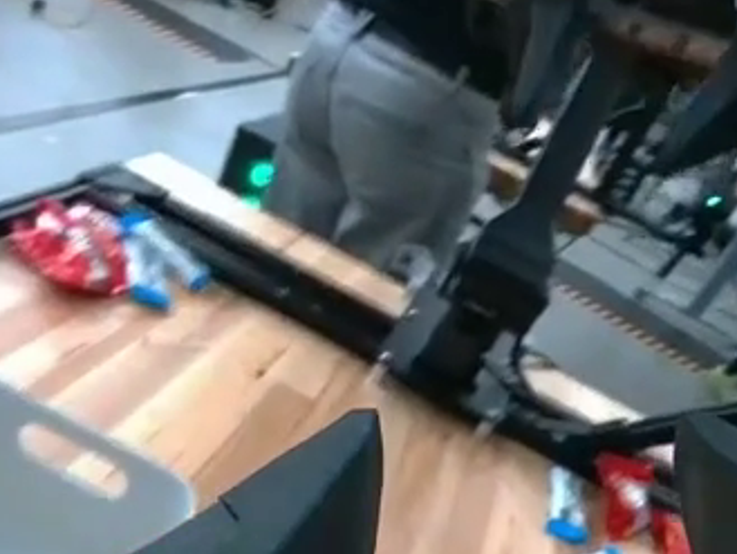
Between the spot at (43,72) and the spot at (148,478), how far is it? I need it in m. 3.48 m.
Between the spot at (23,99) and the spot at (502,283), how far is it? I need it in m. 3.00 m.
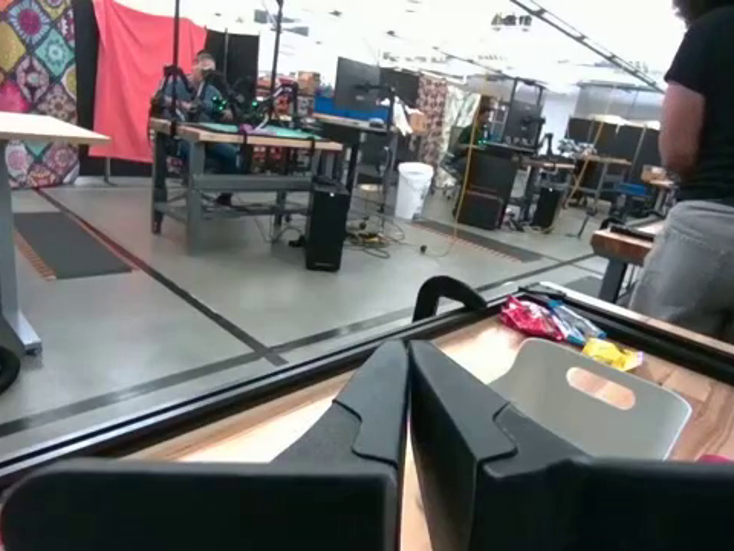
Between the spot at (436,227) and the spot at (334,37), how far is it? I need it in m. 2.35 m.
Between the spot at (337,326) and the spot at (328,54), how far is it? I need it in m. 3.74 m.
